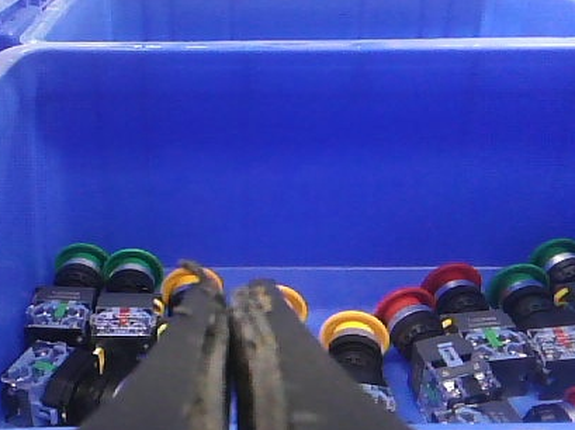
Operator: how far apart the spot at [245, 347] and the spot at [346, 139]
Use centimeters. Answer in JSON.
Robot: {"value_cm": 34.5}
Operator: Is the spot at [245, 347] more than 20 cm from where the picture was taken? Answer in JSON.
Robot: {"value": false}
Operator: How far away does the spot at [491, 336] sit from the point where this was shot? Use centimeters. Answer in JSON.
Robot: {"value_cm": 39.4}
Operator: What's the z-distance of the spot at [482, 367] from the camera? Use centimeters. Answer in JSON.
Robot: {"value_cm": 36.4}
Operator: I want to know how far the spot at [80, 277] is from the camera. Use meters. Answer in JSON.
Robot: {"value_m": 0.412}
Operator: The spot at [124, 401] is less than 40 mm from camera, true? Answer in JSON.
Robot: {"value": false}
